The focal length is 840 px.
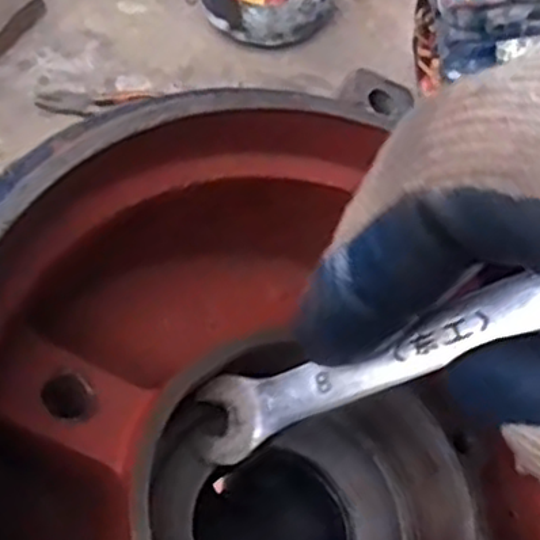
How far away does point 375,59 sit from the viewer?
3.818 feet

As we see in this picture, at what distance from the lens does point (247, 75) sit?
45.14 inches

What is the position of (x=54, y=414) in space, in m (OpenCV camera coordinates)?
(-0.039, 0.027, 0.157)

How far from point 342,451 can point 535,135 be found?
110mm

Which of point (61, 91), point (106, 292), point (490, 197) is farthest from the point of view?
point (61, 91)

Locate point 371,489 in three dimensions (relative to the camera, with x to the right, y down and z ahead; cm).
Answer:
(2.4, 5.3, 19.7)

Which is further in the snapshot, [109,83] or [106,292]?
[109,83]

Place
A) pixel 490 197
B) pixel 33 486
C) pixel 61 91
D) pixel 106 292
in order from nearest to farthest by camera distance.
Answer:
pixel 490 197 → pixel 33 486 → pixel 106 292 → pixel 61 91

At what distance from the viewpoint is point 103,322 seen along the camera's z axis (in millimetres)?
187

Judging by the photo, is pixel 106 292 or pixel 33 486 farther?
pixel 106 292

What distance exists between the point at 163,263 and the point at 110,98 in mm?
952

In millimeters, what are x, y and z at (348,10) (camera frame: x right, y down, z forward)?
(110, -359, 1205)

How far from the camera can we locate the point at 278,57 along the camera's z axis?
3.757 ft

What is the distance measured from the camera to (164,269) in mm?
199

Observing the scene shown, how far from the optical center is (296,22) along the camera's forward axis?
1.098 m

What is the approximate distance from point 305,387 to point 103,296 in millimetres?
50

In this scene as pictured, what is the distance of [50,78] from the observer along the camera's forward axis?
1.151 meters

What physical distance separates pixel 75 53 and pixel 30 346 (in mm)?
1074

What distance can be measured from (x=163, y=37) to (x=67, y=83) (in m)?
0.143

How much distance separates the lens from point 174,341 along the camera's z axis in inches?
7.86

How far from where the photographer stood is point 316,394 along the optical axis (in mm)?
169

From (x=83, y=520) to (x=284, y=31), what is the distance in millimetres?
999

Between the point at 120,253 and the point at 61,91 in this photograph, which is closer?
the point at 120,253
